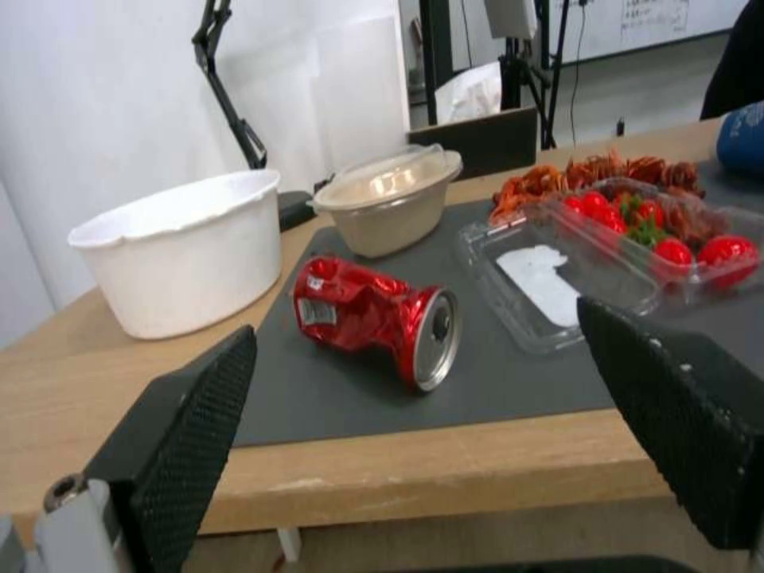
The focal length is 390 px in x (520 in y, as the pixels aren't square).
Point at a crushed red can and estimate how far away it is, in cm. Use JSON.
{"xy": [374, 321], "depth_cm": 26.0}
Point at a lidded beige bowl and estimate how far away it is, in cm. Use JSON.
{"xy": [390, 202], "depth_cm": 40.8}
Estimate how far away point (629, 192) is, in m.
0.422
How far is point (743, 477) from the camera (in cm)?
6.3
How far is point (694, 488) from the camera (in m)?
0.073
